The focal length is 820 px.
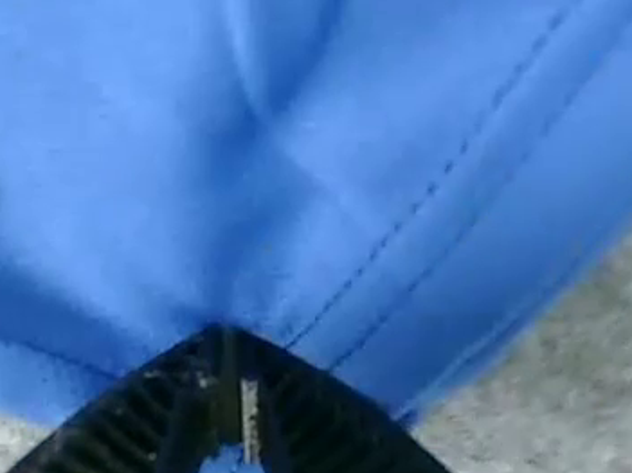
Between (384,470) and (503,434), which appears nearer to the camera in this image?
(384,470)

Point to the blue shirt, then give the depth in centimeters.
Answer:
(177, 40), 10.7 centimeters

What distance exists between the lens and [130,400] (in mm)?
111

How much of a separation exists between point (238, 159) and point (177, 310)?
0.027m

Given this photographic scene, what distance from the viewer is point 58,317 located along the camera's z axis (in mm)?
124

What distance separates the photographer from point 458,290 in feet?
0.377

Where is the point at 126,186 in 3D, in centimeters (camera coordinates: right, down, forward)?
(-2.7, -0.7, 11.5)

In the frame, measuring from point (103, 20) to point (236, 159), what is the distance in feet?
0.082

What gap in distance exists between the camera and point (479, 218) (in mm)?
111

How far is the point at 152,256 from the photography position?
0.395ft

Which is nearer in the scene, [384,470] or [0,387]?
[384,470]

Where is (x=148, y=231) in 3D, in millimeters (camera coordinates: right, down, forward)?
(-24, -1, 119)

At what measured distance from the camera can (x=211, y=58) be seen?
0.108 metres

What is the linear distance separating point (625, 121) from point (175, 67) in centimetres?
5.8

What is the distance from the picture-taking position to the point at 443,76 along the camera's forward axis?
105 mm

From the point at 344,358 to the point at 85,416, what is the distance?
0.039 metres

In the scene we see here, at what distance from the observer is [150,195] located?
0.116 m
